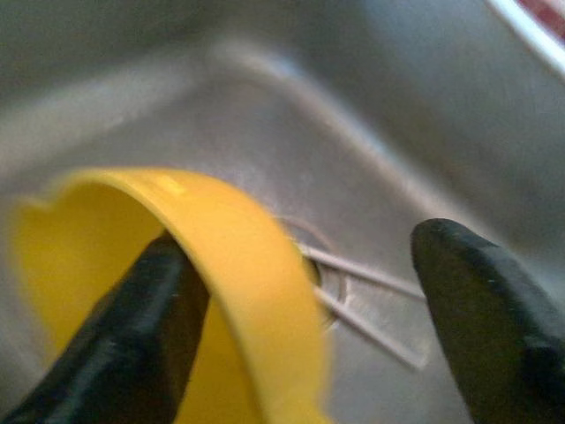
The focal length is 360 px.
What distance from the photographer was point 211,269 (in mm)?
73

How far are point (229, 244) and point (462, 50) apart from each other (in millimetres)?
219

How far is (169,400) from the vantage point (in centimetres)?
6.3

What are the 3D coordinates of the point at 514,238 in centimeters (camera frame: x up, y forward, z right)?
(-2.6, 28.0, 18.3)

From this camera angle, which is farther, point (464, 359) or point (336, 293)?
point (336, 293)

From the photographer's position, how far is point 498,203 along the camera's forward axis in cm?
27.1

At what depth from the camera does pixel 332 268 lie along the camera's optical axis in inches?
10.22

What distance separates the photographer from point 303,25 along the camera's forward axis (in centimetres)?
27.7

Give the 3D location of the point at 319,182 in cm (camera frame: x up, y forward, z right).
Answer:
(2.0, 29.0, 2.9)

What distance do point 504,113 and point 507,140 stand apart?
0.064 ft

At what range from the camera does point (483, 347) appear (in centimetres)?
6.9

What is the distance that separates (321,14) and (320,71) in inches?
1.69

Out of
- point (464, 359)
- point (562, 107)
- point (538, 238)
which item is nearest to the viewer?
point (464, 359)

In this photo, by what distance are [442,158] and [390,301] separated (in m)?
0.118

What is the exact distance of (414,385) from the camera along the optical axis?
0.231 metres

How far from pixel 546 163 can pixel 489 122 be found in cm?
4.5

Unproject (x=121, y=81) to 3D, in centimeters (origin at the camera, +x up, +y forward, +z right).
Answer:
(9.0, 25.4, -11.7)

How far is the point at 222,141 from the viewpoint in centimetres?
28.1

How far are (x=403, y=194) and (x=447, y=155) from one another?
47 millimetres

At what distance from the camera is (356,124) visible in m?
0.302

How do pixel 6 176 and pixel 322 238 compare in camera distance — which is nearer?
pixel 6 176

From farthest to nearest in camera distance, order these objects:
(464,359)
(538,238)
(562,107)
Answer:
(538,238)
(562,107)
(464,359)

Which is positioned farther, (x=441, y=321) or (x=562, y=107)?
(x=562, y=107)
